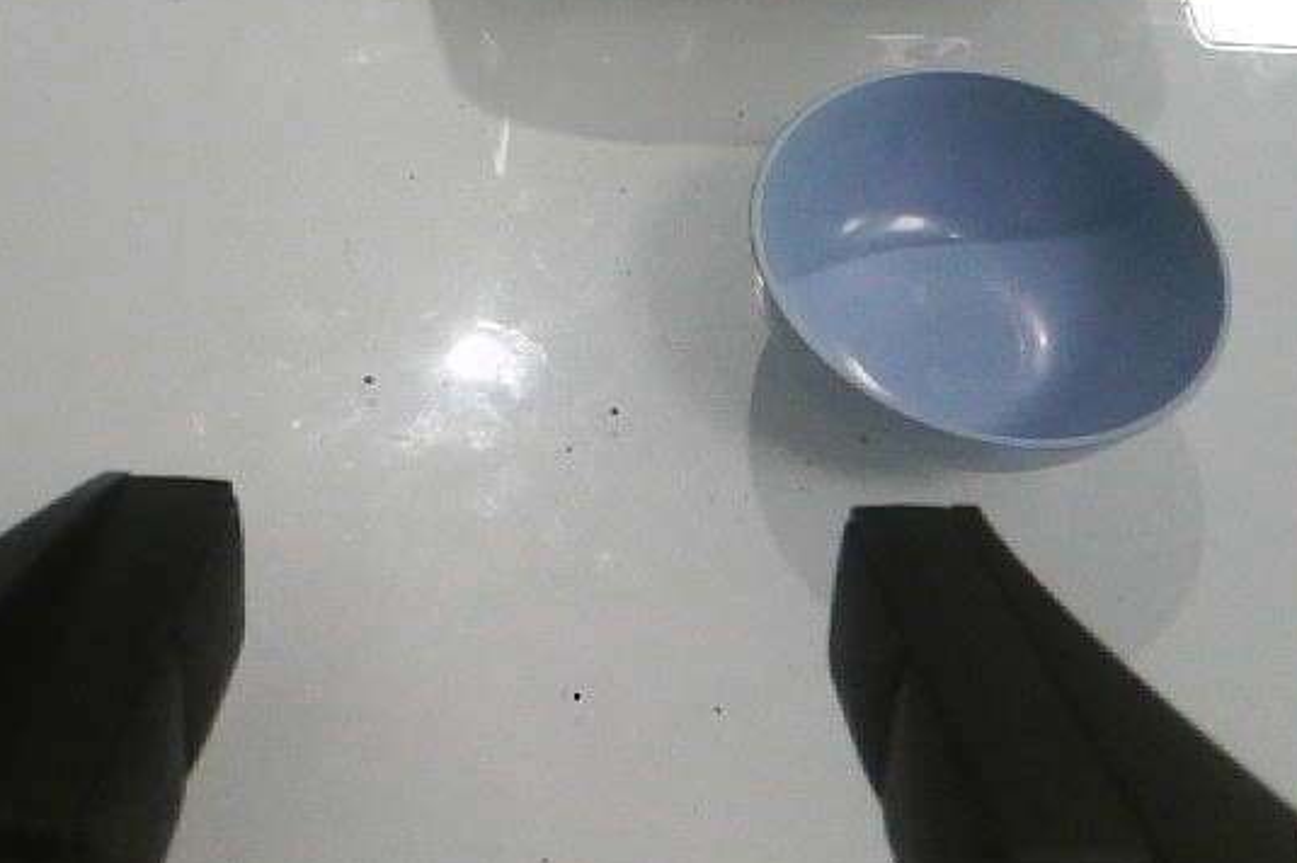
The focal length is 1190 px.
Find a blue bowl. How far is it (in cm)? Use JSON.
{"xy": [978, 250], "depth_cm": 40.3}
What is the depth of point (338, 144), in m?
0.43
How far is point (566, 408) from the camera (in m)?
0.37
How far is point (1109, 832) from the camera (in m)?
0.07
